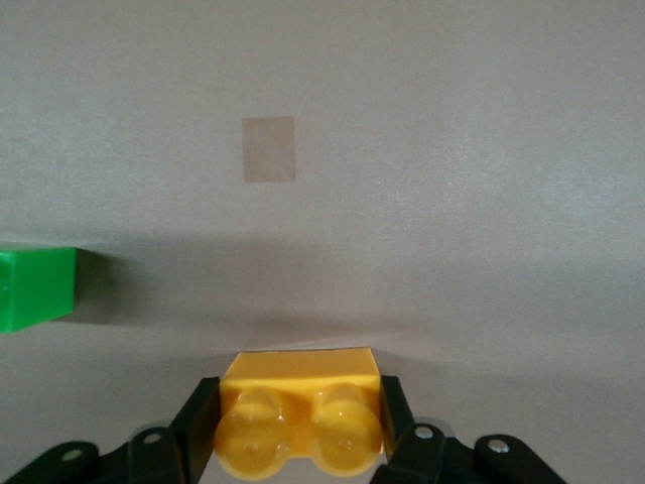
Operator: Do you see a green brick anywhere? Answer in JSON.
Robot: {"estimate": true}
